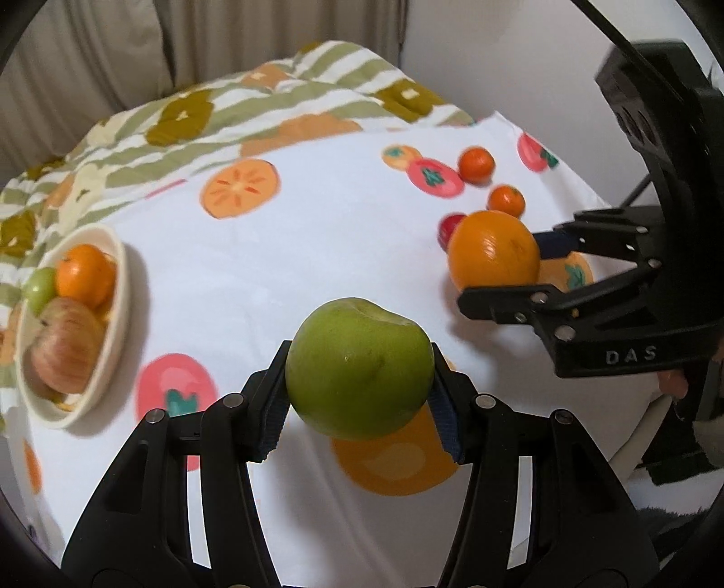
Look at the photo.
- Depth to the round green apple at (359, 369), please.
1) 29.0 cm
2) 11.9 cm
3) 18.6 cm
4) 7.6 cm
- 4)
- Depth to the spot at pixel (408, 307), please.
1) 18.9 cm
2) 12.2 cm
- 1)
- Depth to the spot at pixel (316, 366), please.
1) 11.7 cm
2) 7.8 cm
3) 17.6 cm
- 2)
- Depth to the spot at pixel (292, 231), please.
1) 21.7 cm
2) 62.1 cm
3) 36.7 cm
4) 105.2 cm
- 1)
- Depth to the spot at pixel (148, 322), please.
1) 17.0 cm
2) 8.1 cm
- 1)
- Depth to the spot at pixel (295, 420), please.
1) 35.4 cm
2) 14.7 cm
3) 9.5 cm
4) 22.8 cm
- 2)
